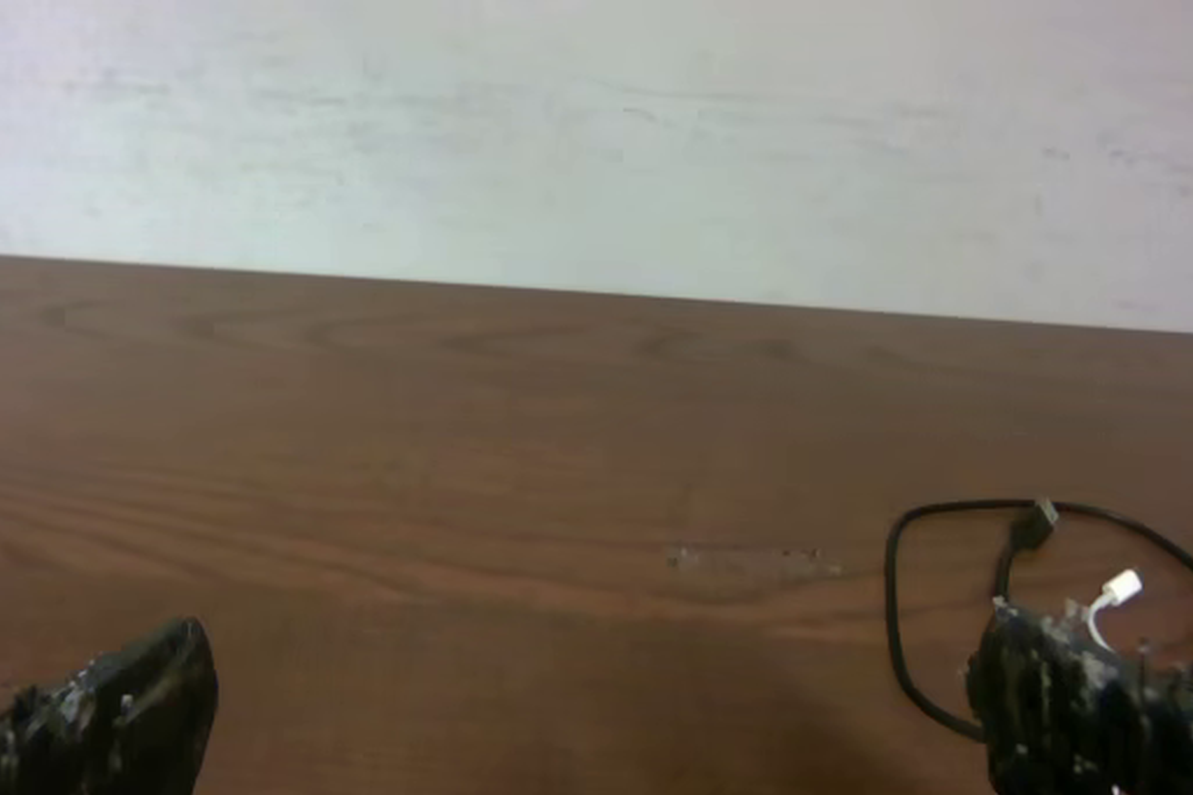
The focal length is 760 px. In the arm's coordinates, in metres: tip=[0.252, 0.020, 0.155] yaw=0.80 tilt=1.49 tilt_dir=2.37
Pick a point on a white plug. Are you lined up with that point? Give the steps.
White plug: at (1117, 591)
Going straight down, the gripper lands: below the picture
Gap right in the picture ≈ 0.248 m
Gap up in the picture ≈ 0.196 m
Picture right, in the arm's axes = (cos(yaw), sin(yaw)) = (cos(0.80), sin(0.80)) = (0.697, 0.717)
Picture up, in the arm's axes = (-sin(yaw), cos(yaw)) = (-0.717, 0.697)
Move = gap right · picture right + gap up · picture up = 0.248 · (0.697, 0.717) + 0.196 · (-0.717, 0.697) = (0.032, 0.314) m
New position = tip + move = (0.252, 0.020) + (0.032, 0.314) = (0.284, 0.334) m
Distance to move = √(0.032² + 0.314²) = 0.316 m
Lined up (within 0.02 m)? 0.316 ≥ 0.02, so no
